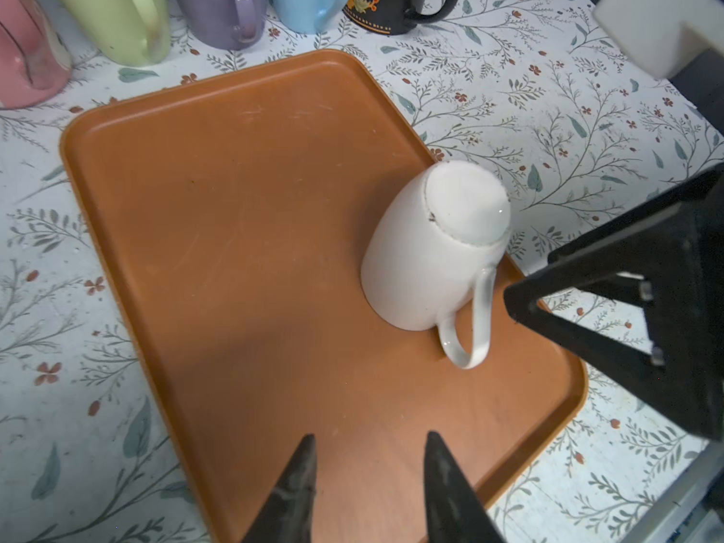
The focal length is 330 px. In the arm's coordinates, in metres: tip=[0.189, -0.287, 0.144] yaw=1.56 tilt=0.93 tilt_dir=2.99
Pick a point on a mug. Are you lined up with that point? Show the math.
Mug: pixel (438, 245)
Spot straight below the gripper: (330, 444)
Error right in the picture ≈ 0.044 m
Error up in the picture ≈ 0.086 m
Picture right, in the arm's axes = (cos(yaw), sin(yaw)) = (cos(1.56), sin(1.56)) = (0.011, 1.000)
Picture up, in the arm's axes = (-sin(yaw), cos(yaw)) = (-1.000, 0.011)
Move = error right × picture right + error up × picture up = 0.044 × (0.011, 1.000) + 0.086 × (-1.000, 0.011) = (-0.086, 0.045) m
New position = tip + move = (0.189, -0.287) + (-0.086, 0.045) = (0.103, -0.242) m
Distance to move = √((-0.086)² + 0.045²) = 0.097 m
Lined up (within 0.02 m)? 0.097 ≥ 0.02, so no
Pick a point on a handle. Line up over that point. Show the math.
Handle: pixel (467, 361)
Spot straight below the gripper: (330, 444)
Error right in the picture ≈ 0.086 m
Error up in the picture ≈ 0.045 m
Picture right, in the arm's axes = (cos(yaw), sin(yaw)) = (cos(1.56), sin(1.56)) = (0.011, 1.000)
Picture up, in the arm's axes = (-sin(yaw), cos(yaw)) = (-1.000, 0.011)
Move = error right × picture right + error up × picture up = 0.086 × (0.011, 1.000) + 0.045 × (-1.000, 0.011) = (-0.044, 0.086) m
New position = tip + move = (0.189, -0.287) + (-0.044, 0.086) = (0.145, -0.201) m
Distance to move = √((-0.044)² + 0.086²) = 0.097 m
Lined up before moving (within 0.02 m)? 0.097 ≥ 0.02, so no
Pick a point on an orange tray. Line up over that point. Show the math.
Orange tray: pixel (239, 177)
Spot straight below the gripper: (330, 444)
Error right in the picture ≈ -0.084 m
Error up in the picture ≈ 0.185 m
Picture right, in the arm's axes = (cos(yaw), sin(yaw)) = (cos(1.56), sin(1.56)) = (0.011, 1.000)
Picture up, in the arm's axes = (-sin(yaw), cos(yaw)) = (-1.000, 0.011)
Move = error right × picture right + error up × picture up = -0.084 × (0.011, 1.000) + 0.185 × (-1.000, 0.011) = (-0.186, -0.082) m
New position = tip + move = (0.189, -0.287) + (-0.186, -0.082) = (0.003, -0.369) m
Distance to move = √((-0.186)² + (-0.082)²) = 0.203 m
Lined up before moving (within 0.02 m)? 0.203 ≥ 0.02, so no
